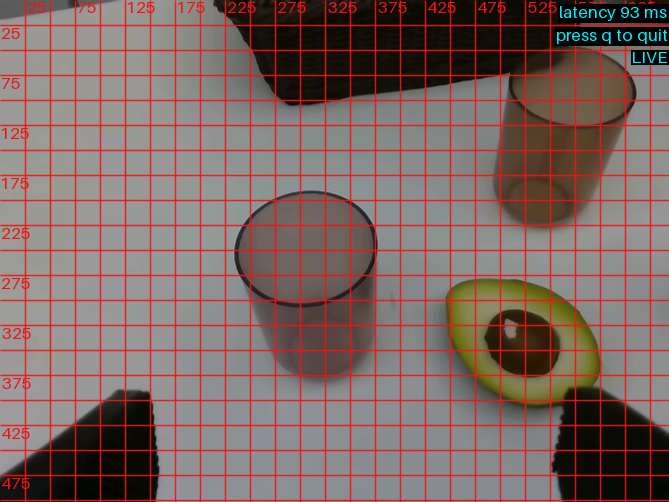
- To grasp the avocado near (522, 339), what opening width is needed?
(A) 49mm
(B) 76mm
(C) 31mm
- (B)
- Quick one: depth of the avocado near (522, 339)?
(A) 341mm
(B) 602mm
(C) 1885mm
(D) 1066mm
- (A)
